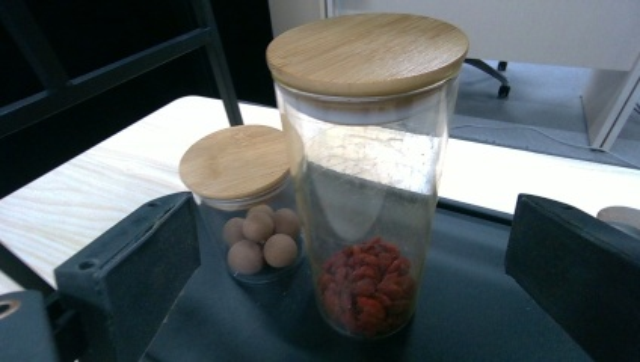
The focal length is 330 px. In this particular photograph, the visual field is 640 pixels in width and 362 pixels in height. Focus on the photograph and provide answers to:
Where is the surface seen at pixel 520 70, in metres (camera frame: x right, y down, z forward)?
(1.254, -0.701, 2.026)

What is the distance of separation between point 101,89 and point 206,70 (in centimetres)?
133.1

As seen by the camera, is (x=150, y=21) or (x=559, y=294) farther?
(x=150, y=21)

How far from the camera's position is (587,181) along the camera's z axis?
28.9 centimetres

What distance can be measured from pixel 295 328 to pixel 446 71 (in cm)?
16.8

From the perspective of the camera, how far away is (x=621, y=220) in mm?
254

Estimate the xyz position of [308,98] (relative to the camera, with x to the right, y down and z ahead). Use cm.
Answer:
(-0.3, -2.5, 9.7)

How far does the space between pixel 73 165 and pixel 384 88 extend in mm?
417

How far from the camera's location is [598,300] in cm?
6.7

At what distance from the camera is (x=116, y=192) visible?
0.331m

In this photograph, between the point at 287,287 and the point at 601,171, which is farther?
the point at 601,171

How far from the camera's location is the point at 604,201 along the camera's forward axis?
270mm

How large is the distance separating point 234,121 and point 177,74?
112.0cm

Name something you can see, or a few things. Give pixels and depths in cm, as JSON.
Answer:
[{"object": "tall jar", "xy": [367, 174], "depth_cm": 11.1}]

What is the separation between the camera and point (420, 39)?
0.358 feet

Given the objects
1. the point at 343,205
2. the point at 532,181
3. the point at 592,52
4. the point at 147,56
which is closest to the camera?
the point at 343,205

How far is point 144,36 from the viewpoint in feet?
3.366

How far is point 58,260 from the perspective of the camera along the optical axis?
26.6 centimetres
